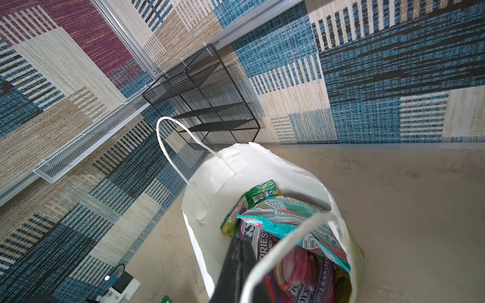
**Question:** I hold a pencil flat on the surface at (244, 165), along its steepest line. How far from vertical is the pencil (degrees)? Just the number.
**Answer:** 0

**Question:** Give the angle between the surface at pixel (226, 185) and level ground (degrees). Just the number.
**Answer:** 86

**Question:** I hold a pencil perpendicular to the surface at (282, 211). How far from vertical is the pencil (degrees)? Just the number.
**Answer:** 32

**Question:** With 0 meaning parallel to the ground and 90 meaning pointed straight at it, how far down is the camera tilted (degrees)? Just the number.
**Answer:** 33

